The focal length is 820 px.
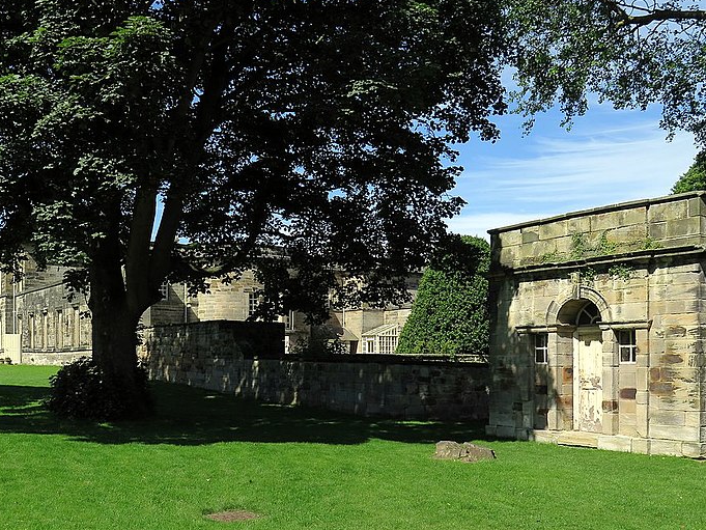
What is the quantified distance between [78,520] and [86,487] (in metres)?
1.62

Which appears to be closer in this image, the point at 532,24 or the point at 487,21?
the point at 487,21

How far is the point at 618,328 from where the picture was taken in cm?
1497

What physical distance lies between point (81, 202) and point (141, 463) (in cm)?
480

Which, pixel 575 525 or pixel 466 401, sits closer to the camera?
pixel 575 525

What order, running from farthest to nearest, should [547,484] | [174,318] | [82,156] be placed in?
[174,318] → [82,156] → [547,484]

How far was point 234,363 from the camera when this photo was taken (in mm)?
27128

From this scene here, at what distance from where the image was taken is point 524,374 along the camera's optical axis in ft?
54.5

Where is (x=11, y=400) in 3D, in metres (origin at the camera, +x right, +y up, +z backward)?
(-8.96, -3.57, -21.40)

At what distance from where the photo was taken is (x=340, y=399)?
2272 cm

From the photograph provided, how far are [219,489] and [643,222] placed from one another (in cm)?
871

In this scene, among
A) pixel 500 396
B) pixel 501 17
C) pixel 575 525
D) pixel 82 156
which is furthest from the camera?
pixel 501 17

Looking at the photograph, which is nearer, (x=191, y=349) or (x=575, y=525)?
(x=575, y=525)

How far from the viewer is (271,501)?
1074 centimetres

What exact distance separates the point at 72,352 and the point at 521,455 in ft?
116

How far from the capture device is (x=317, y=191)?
2009cm

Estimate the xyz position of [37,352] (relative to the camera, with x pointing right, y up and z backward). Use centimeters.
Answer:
(-1963, -543, -5081)

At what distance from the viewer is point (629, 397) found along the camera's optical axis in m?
14.7

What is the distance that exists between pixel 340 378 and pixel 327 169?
641 cm

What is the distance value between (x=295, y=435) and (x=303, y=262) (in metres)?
6.23

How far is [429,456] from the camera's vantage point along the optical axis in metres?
14.2

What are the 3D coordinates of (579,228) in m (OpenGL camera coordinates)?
(4.34, 0.70, -15.98)

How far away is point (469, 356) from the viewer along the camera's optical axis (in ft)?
90.5
